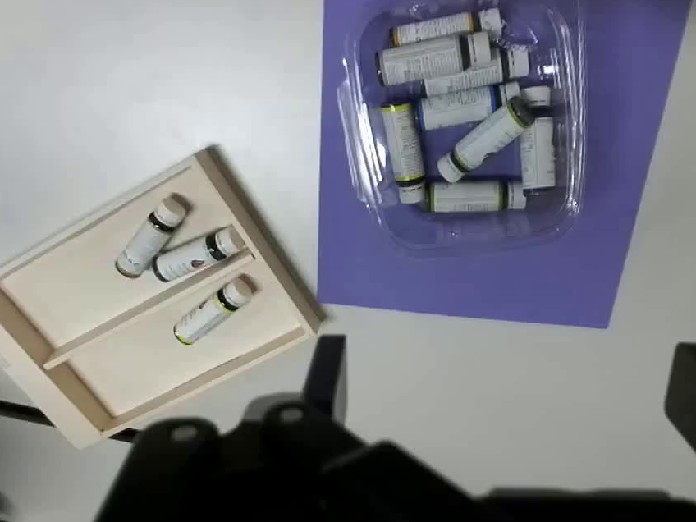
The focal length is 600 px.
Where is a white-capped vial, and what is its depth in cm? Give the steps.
Location: (196, 323)
Endpoints: (176, 338), (249, 284)
Size in the image = √((249 − 176)² + (338 − 284)²) = 91 px
True size ≈ 8.4 cm
Distance = focal length × true size ÷ size in the image = 600 × 8.4 ÷ 91 = 55.4 cm
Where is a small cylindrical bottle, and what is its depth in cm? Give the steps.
Location: (448, 54)
Endpoints: (377, 69), (490, 46)
Size in the image = √((490 − 377)² + (69 − 46)²) = 115 px
True size ≈ 8.0 cm
Distance = focal length × true size ÷ size in the image = 600 × 8.0 ÷ 115 = 41.7 cm
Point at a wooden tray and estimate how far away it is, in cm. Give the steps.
Location: (72, 323)
Endpoints: (82, 220), (185, 397)
Size in the image = √((185 − 82)² + (397 − 220)²) = 205 px
True size ≈ 18.6 cm
Distance = focal length × true size ÷ size in the image = 600 × 18.6 ÷ 205 = 54.4 cm
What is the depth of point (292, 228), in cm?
51.8
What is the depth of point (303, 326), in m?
0.531
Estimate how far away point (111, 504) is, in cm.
9.0
